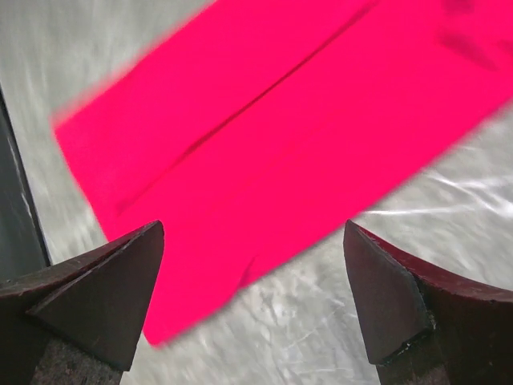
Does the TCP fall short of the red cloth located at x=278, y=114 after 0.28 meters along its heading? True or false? false
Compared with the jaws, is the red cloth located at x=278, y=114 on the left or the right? Pretty sure it's right.
